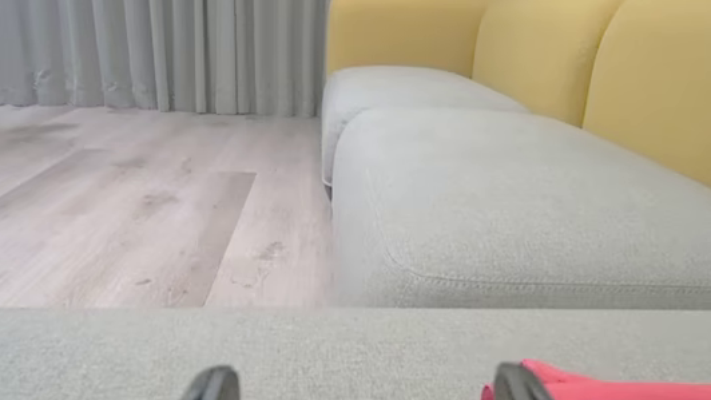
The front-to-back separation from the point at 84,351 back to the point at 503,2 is 2.2 meters.
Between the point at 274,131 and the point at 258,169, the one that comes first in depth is the point at 258,169.
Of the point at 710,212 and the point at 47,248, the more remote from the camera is the point at 47,248.
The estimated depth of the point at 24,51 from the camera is 3.6 meters.
